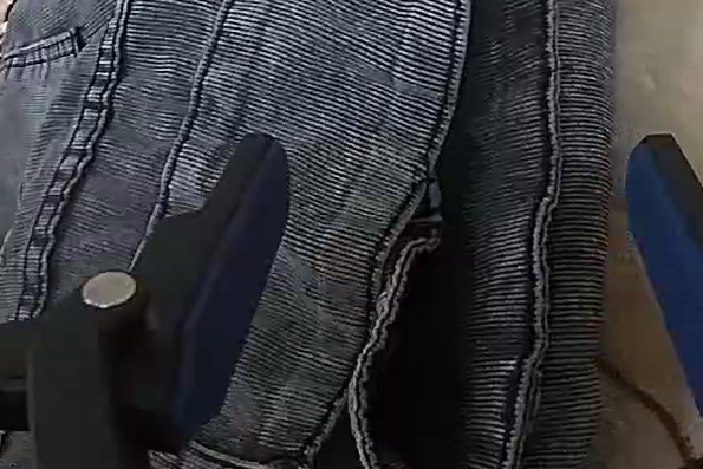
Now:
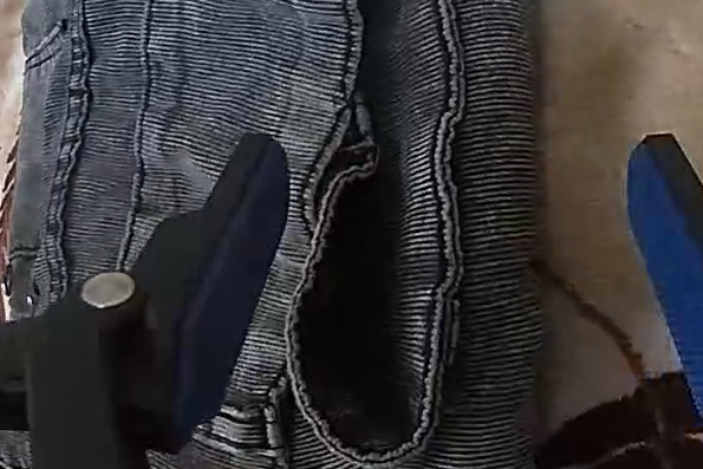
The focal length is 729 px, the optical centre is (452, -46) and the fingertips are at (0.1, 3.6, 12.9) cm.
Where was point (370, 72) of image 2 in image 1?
[450, 151]
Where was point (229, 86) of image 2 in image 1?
[292, 137]
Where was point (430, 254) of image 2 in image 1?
[516, 327]
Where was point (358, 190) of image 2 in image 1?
[428, 261]
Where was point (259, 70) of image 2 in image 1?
[329, 127]
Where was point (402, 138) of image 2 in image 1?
[480, 218]
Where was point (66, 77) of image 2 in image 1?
[83, 87]
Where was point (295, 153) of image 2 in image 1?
[367, 215]
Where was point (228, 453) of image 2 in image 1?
out of view
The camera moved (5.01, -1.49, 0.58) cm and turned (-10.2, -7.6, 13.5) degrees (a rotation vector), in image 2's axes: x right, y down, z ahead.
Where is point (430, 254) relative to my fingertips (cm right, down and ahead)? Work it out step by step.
Same point in image 1: (516, 327)
Lens distortion: significant, but it mostly cancels in the depth
With the camera's turn undone = (516, 327) rotated by (10.2, 7.6, -13.5) degrees = (675, 149)
Parallax in x = 675 - 430 = 245 px
Pixels from centre = 675 - 452 = 223 px
Depth = (focal length · move right - pixels from centre · move ahead) / parallax = (729 · 5.01 - 223 · 0.58) / 245 = (3652.29 - 129.34) / 245 = 3522.95 / 245 = 14.4 cm
Right of the camera ≈ -0.5 cm
Down from the camera ≈ 6.3 cm
Offset = (right, down, depth) - fingertips = (-0.5, 6.3, 14.4) - (0.1, 3.6, 12.9) = (-0.6, 2.7, 1.5) cm
Between the fingers? no
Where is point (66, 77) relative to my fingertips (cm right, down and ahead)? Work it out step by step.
Same point in image 1: (83, 87)
Lens distortion: too large to triangulate
Estimated depth ≈ 21.2 cm
Right of the camera ≈ -12.6 cm
Down from the camera ≈ 4.0 cm
Offset = (right, down, depth) - fingertips = (-12.6, 4.0, 21.2) - (0.1, 3.6, 12.9) = (-12.7, 0.4, 8.3) cm
Between the fingers? no
